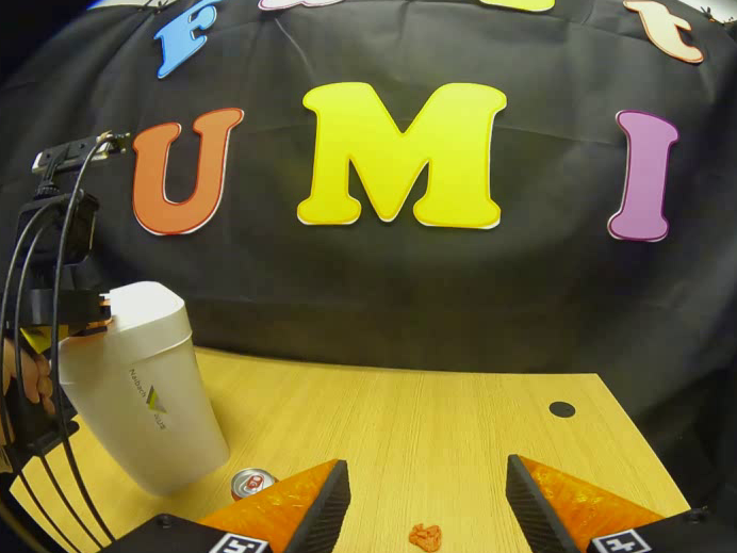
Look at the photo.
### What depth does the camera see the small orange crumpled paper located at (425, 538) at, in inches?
I'd say 11.8 in.

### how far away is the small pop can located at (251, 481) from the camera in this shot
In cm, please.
30.4 cm from the camera.

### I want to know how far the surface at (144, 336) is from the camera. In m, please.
That's 0.332 m.

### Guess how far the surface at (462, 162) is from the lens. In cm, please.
I'd estimate 54.0 cm.

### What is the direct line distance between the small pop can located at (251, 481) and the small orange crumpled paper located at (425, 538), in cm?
Roughly 23.0 cm.

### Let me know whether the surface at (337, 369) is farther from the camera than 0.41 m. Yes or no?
yes

